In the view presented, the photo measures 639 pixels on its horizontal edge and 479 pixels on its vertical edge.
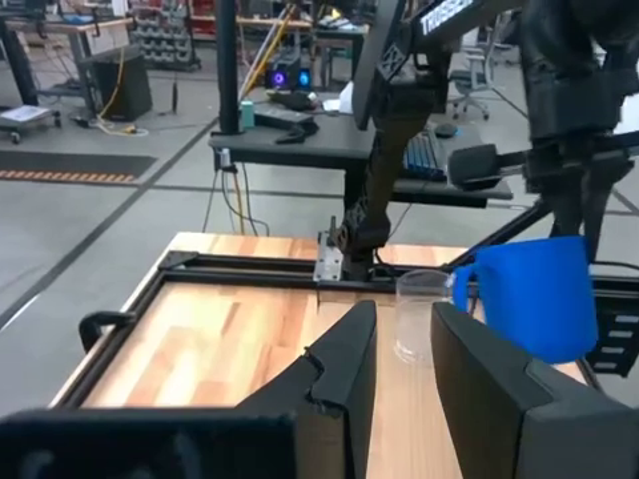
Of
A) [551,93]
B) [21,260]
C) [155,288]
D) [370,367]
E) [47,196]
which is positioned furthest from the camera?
[47,196]

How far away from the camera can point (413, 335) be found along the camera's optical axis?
697 millimetres

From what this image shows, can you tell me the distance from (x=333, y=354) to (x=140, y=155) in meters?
4.40

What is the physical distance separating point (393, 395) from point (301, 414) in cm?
65.6

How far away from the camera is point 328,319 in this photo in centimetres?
88.1

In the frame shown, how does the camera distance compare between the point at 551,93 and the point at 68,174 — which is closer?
the point at 551,93

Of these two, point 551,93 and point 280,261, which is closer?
point 551,93

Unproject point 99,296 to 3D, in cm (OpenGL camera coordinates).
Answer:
(-113.4, -29.5, -235.7)

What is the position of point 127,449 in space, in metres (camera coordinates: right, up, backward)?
(-0.016, -0.017, -0.037)

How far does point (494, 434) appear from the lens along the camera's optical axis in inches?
2.56

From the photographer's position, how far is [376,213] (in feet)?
2.30

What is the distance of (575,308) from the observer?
1.017ft

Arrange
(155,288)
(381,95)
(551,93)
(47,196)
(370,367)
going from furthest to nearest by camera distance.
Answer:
(47,196) → (155,288) → (381,95) → (551,93) → (370,367)

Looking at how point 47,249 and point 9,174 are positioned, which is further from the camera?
point 9,174

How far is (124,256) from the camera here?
8.802ft

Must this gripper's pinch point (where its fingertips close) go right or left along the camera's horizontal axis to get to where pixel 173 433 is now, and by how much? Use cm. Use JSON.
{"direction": "left", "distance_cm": 3.4}

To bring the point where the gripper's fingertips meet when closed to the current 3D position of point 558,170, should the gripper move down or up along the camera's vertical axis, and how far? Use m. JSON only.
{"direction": "up", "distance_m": 0.073}

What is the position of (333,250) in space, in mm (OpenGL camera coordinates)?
(36, -27, -1037)

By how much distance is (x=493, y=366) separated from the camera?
0.223ft

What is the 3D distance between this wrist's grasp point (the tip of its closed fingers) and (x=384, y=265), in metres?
0.84

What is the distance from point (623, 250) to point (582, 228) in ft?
8.81

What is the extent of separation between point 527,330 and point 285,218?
259.4 cm

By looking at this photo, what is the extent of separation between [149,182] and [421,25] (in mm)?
3428

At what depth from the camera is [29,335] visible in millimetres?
2098

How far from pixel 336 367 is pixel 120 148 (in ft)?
15.27

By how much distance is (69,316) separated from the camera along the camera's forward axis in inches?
87.55

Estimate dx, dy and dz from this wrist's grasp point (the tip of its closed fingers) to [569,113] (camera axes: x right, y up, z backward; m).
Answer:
(0.158, 0.111, -0.185)
